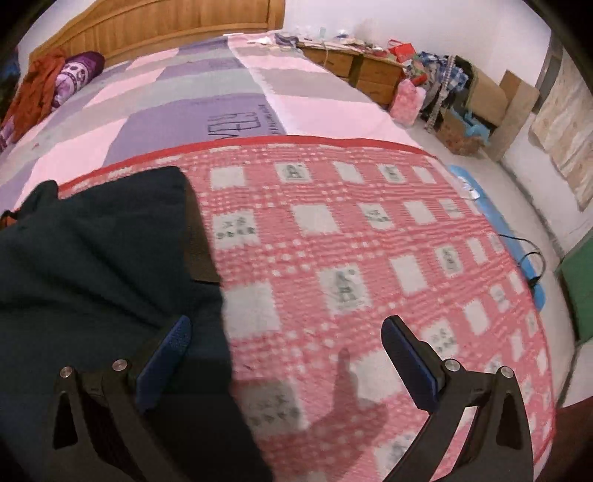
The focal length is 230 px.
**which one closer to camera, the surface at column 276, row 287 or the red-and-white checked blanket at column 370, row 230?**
The surface at column 276, row 287 is closer to the camera.

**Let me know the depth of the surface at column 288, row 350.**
Around 16.3 cm.

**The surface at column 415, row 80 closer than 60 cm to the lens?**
no

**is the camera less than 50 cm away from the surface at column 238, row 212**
yes

